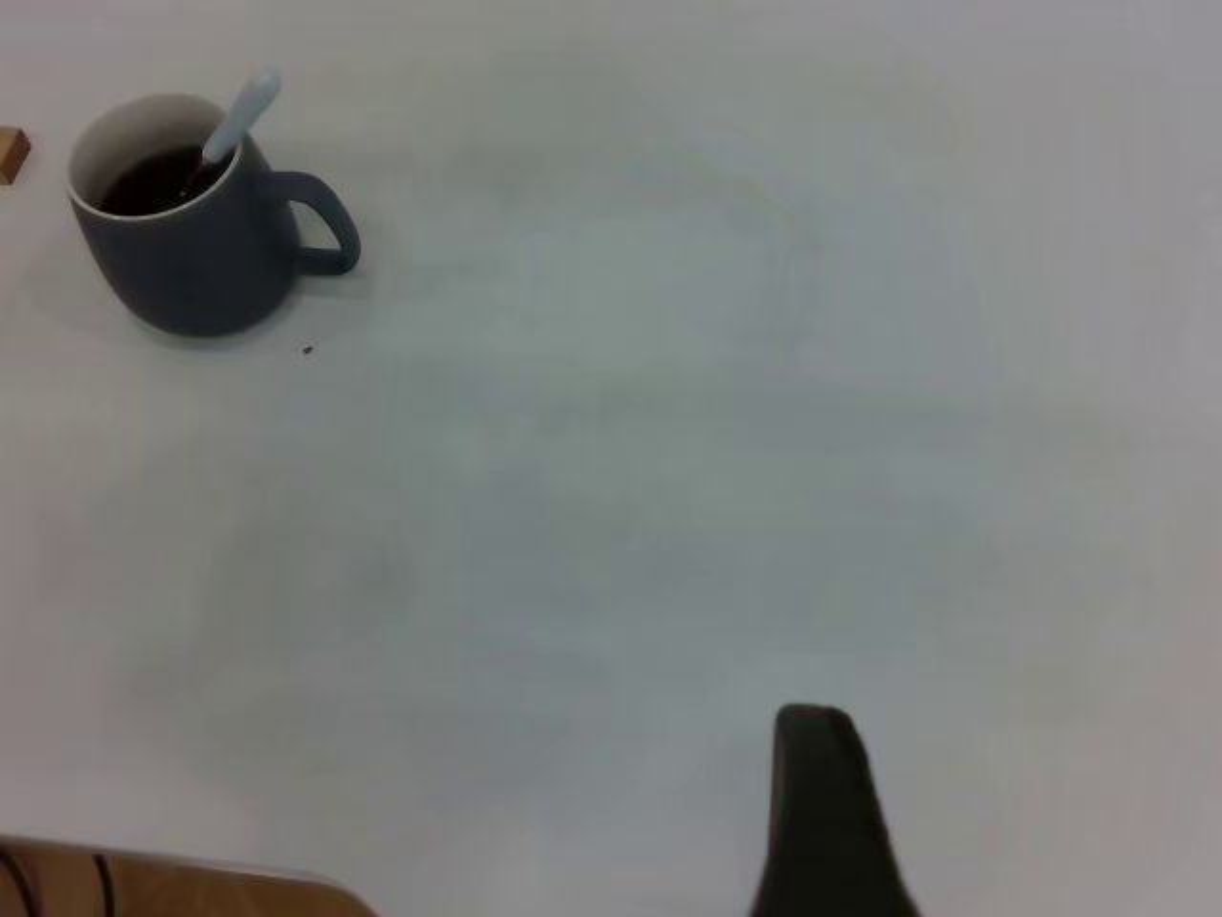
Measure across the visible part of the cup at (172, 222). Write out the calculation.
Physical span ≈ 9.2 cm
Opposite edges: (97, 265), (271, 168)
Span in the image = sqrt((271 - 97)^2 + (265 - 168)^2) = 199 px
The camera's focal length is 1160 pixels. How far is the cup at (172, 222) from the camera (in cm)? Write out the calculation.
Distance from the camera = focal length * physical span / span in the image = 1160 * 9.2 / 199 = 53.6 cm
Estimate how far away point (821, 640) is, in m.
0.505
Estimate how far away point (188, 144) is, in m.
0.561
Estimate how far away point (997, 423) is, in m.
0.558
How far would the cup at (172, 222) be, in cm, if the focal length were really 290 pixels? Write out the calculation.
Distance from the camera = focal length * physical span / span in the image = 290 * 9.2 / 199 = 13.4 cm
